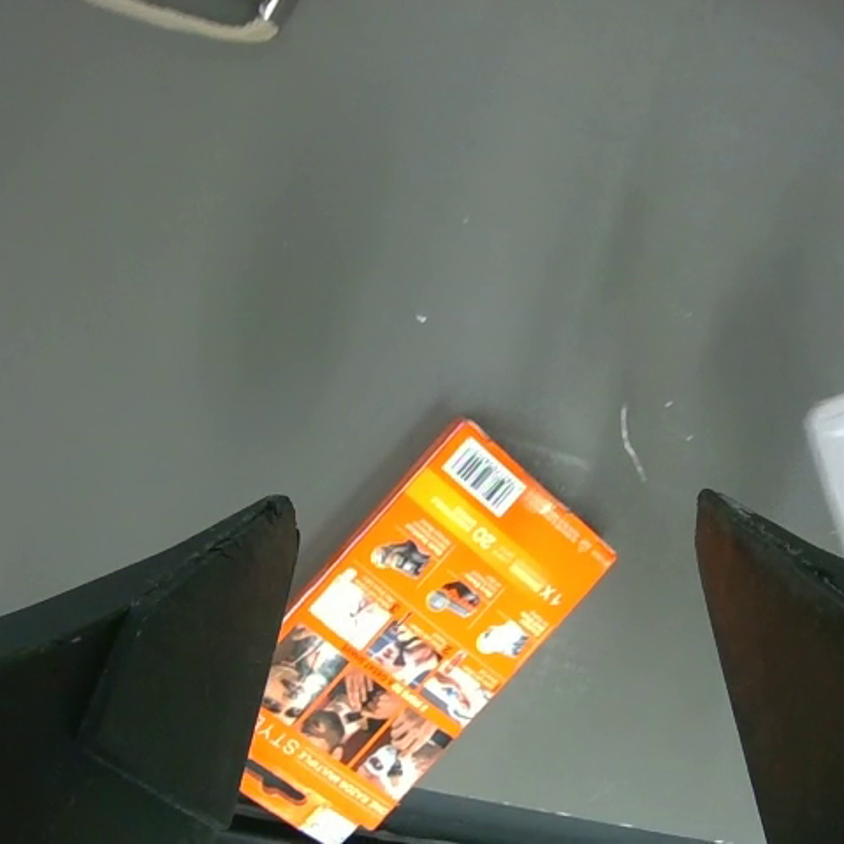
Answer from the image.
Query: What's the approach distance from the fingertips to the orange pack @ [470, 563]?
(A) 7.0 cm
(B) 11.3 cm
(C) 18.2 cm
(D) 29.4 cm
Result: (A)
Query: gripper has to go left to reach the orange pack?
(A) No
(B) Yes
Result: (B)
